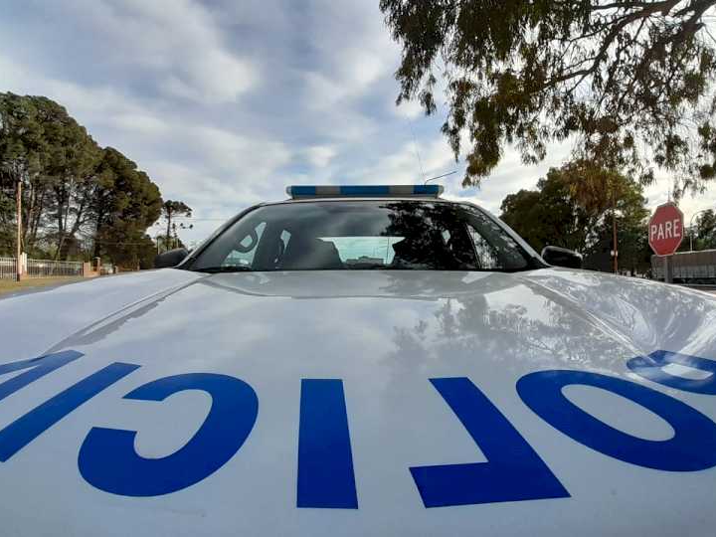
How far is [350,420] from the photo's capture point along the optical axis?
78 cm

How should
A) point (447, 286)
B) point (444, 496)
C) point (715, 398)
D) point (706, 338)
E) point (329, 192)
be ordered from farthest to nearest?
1. point (329, 192)
2. point (447, 286)
3. point (706, 338)
4. point (715, 398)
5. point (444, 496)

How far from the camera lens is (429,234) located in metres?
2.36

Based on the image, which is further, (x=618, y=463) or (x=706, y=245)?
(x=706, y=245)

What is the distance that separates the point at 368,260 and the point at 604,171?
8116 millimetres

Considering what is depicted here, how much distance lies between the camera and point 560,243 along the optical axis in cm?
4008

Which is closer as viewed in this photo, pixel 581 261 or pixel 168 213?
pixel 581 261

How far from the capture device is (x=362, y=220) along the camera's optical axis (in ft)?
7.90

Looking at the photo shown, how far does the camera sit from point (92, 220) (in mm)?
43085

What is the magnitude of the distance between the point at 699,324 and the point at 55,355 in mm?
1506

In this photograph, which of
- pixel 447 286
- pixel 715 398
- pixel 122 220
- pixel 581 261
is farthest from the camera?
pixel 122 220

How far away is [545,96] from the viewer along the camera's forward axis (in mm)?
7948

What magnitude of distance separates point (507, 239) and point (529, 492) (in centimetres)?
177

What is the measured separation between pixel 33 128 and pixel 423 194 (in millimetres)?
39696

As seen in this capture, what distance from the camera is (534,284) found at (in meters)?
1.60

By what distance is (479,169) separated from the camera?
9.23 metres

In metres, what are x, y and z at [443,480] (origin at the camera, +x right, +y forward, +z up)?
(0.12, 0.67, -0.29)

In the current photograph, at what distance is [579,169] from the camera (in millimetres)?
8860

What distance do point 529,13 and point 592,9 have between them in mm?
1302

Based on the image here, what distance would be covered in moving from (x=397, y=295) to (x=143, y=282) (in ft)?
2.85

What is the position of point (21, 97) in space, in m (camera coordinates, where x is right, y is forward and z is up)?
(-22.22, 34.24, 11.29)

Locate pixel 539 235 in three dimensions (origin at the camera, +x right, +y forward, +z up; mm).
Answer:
(14739, 40060, 2698)

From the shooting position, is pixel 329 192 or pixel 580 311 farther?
pixel 329 192
